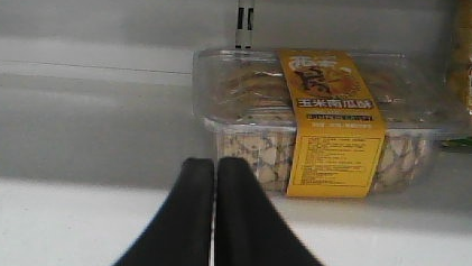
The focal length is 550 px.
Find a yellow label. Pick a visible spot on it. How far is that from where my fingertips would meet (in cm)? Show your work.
Where the fingertips would meet: at (216, 196), depth ≈ 12.0 cm
Yellow label: at (330, 122), depth ≈ 45.5 cm
Forward = object depth − fingertip depth = 45.5 − 12.0 = 33.5 cm
Right of the fingertips ≈ 9.4 cm
Down from the fingertips ≈ 2.3 cm
Straight-line distance = √(forward² + right² + down²) = √(33.5² + 9.4² + 2.3²) = 34.9 cm
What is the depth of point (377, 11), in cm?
63.4
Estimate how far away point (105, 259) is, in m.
0.436
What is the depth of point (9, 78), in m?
0.699
